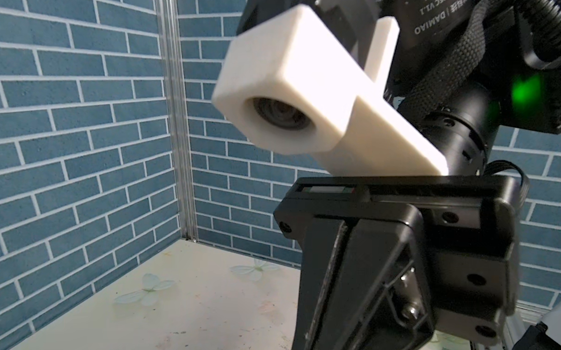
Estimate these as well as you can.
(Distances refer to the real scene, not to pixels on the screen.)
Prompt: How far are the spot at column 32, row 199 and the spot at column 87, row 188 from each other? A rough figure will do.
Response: 10cm

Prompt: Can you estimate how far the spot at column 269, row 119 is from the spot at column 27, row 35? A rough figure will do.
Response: 61cm

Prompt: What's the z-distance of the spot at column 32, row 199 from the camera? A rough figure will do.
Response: 54cm

